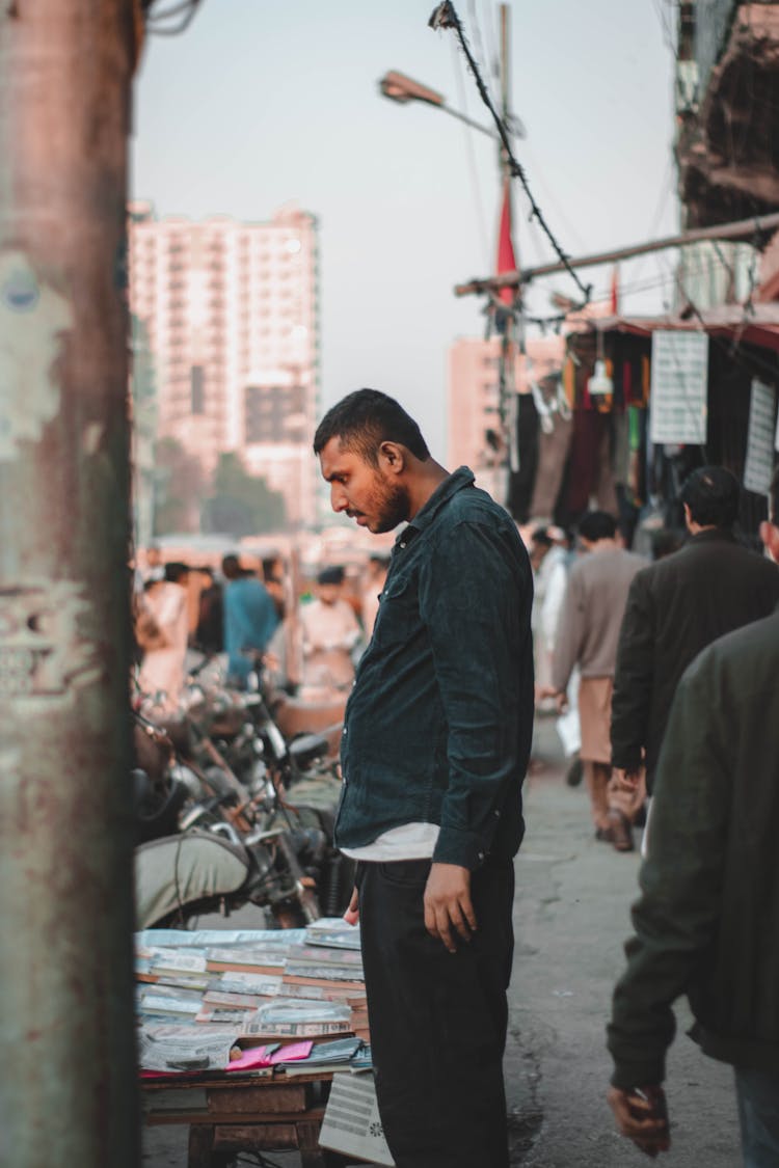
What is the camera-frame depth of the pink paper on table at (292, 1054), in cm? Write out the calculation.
Edges: (272, 1056), (312, 1048)
True span across the view ~ 10.8 cm
Apparent span = sqrt((312 - 272)**2 + (1056 - 1048)**2) = 41 px
Focal length ~ 1500 px
Depth = focal length * true span / apparent span = 1500 * 10.8 / 41 = 395.1 cm
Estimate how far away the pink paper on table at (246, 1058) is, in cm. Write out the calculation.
Edges: (226, 1065), (269, 1058)
True span across the view ~ 11.3 cm
Apparent span = sqrt((269 - 226)**2 + (1065 - 1058)**2) = 44 px
Depth = focal length * true span / apparent span = 1500 * 11.3 / 44 = 385.2 cm
